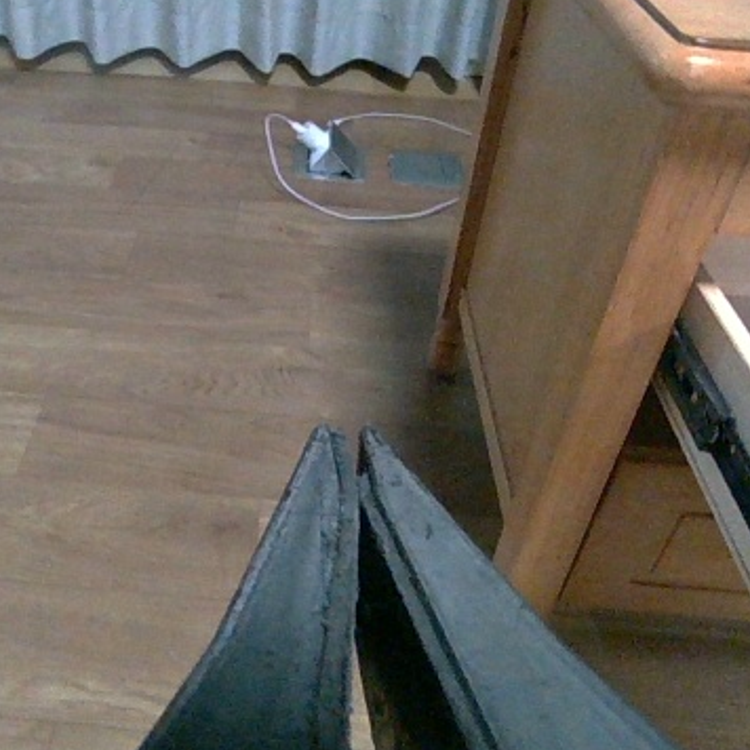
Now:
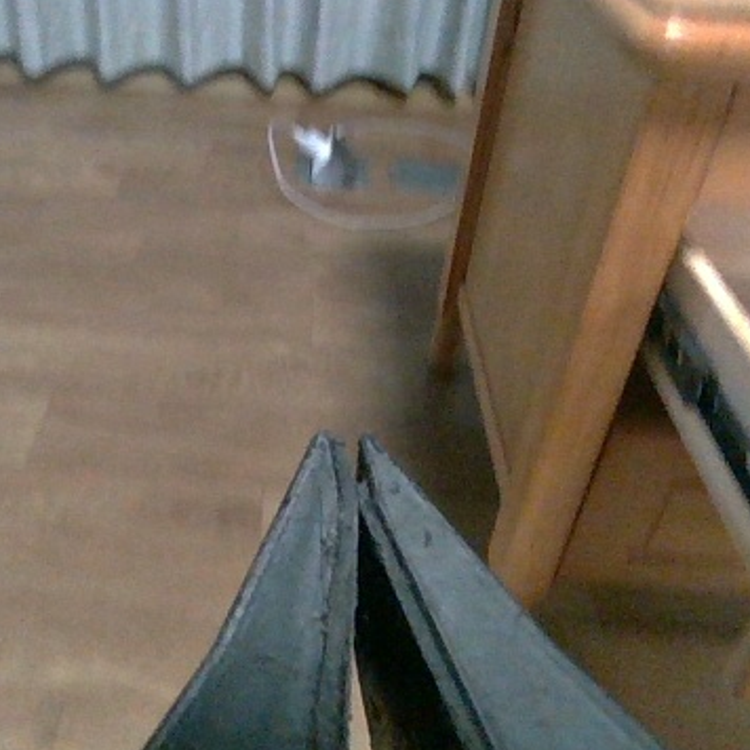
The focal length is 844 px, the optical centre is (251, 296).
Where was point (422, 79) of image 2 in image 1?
[422, 63]
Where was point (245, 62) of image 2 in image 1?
[242, 46]
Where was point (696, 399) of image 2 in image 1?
[711, 440]
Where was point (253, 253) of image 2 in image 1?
[250, 249]
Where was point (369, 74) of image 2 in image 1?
[369, 59]
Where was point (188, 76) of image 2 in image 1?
[184, 60]
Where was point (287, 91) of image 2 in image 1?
[285, 75]
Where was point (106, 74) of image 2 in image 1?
[100, 58]
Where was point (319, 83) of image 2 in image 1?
[317, 67]
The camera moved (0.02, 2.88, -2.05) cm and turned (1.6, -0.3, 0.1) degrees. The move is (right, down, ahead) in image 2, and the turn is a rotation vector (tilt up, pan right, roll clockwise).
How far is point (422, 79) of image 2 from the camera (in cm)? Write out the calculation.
In image 1: (422, 63)
Lens distortion: small
With the camera's turn undone = (422, 63) rotated by (-1.6, 0.3, -0.1) degrees = (425, 88)
Parallax in y = 88 - 79 = 9 px, too small to triangulate
Estimated depth ≈ 175.9 cm
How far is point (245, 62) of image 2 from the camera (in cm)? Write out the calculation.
In image 1: (242, 46)
Lens distortion: small
With the camera's turn undone = (242, 46) rotated by (-1.6, 0.3, -0.1) degrees = (246, 71)
Parallax in y = 71 - 62 = 9 px, too small to triangulate
Estimated depth ≈ 169.3 cm
